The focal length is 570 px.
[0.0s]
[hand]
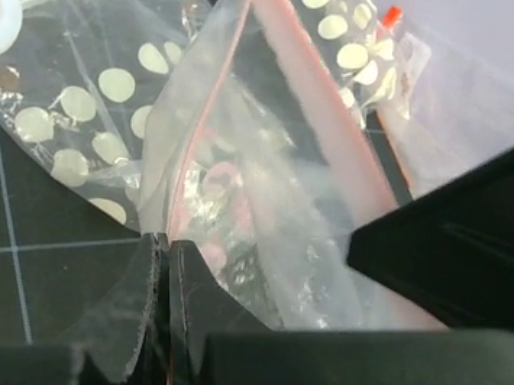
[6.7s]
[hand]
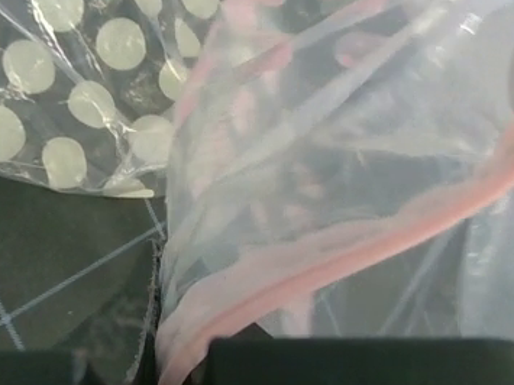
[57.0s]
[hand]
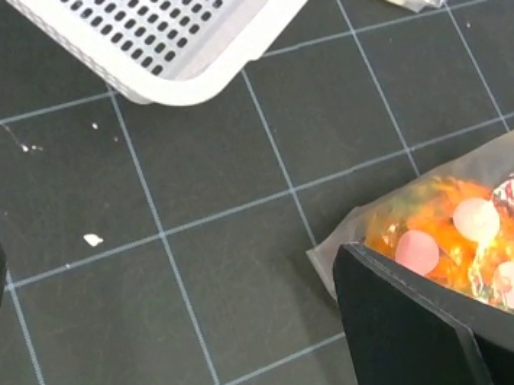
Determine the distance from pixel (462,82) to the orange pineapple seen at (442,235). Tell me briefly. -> Just about 217 millimetres.
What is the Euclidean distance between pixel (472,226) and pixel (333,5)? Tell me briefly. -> roughly 236 millimetres
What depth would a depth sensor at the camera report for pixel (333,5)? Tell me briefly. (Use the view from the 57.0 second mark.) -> Roughly 487 millimetres from the viewpoint.
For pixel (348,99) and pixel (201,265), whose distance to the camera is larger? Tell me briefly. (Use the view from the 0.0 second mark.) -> Probably pixel (348,99).
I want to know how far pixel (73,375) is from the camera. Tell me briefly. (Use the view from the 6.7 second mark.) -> Around 33 millimetres.
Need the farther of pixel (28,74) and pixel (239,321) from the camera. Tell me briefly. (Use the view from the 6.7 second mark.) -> Probably pixel (28,74).
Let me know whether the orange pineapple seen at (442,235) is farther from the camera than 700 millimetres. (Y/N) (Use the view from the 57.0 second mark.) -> N.
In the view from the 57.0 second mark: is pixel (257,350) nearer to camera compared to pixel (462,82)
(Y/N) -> Y.
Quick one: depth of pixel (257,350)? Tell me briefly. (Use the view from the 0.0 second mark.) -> It's 36 millimetres away.
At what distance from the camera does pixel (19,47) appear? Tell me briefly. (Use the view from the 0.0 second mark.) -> Close to 391 millimetres.
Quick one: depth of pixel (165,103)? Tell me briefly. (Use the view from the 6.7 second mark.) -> Somewhere near 334 millimetres.
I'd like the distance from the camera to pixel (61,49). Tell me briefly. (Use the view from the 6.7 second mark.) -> Pixel (61,49) sits about 299 millimetres away.
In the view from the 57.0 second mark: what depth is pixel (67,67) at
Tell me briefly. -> Close to 391 millimetres.
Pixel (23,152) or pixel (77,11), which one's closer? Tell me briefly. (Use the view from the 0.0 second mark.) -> Pixel (23,152) sits closer.
